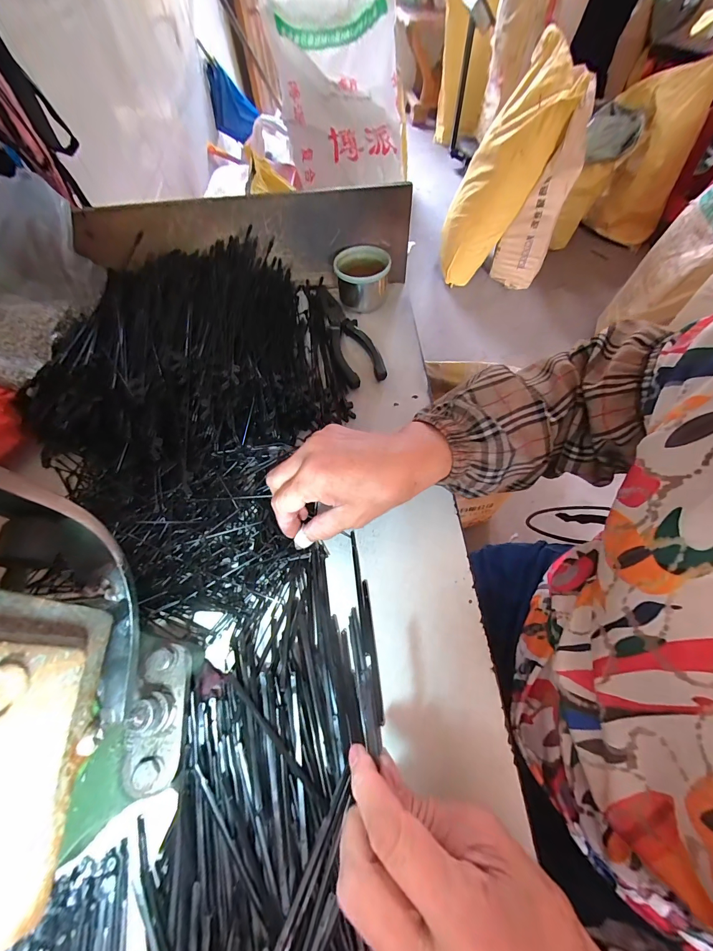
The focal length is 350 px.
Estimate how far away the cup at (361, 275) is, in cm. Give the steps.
Edge pixels: (361, 245), (361, 313)
True span across the view ~ 8.8 cm
Span in pixels = 313 - 245 = 68 px
Depth = focal length * true span / span in pixels = 350 * 8.8 / 68 = 45.3 cm
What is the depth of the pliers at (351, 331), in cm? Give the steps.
Edge pixels: (324, 284), (377, 381)
True span across the view ~ 13.7 cm
Span in pixels = sqrt((377 - 324)**2 + (381 - 284)**2) = 111 px
Depth = focal length * true span / span in pixels = 350 * 13.7 / 111 = 43.2 cm
